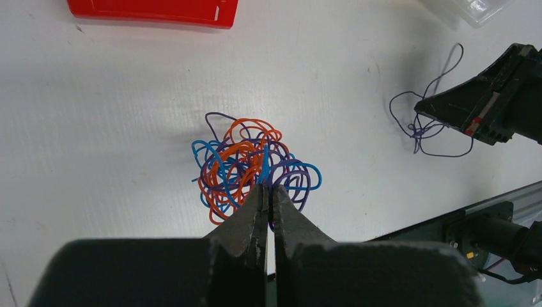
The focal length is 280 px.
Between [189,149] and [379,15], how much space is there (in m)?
0.284

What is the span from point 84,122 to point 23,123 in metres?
0.041

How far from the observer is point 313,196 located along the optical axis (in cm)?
34.2

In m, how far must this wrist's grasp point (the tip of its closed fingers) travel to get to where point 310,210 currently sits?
0.206

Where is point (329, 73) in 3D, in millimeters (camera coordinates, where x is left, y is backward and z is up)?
(-68, -325, 98)

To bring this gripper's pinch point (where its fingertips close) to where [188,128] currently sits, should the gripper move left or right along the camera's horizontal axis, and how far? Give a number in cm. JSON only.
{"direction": "left", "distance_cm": 8.1}

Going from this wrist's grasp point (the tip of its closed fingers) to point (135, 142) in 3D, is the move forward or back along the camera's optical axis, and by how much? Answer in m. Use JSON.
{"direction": "forward", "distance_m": 0.105}

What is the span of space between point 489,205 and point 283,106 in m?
0.469

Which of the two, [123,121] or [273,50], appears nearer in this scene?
[123,121]

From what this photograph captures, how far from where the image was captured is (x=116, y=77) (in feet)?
0.789

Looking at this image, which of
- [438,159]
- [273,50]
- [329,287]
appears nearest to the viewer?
[329,287]

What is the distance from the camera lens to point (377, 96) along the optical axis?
35.9 centimetres

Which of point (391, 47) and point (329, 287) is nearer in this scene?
point (329, 287)

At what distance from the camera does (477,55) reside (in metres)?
0.428

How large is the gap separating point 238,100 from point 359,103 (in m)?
0.159

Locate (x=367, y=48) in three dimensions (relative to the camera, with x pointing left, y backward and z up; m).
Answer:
(-0.119, -0.341, 0.135)

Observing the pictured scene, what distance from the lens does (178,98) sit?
26.3 centimetres

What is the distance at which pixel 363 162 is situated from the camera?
0.366m

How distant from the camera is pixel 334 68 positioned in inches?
12.86

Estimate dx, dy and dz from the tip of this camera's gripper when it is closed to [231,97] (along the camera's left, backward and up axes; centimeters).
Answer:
(4.1, -13.4, 7.9)

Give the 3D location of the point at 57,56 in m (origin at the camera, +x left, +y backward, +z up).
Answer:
(0.175, -0.222, 0.081)

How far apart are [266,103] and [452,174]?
0.348m

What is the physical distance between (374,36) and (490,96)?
147 mm

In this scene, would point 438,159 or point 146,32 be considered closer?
point 146,32

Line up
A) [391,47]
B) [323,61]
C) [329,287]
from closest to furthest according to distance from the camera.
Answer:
1. [329,287]
2. [323,61]
3. [391,47]

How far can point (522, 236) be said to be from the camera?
0.429 metres

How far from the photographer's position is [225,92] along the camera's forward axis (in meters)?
0.280
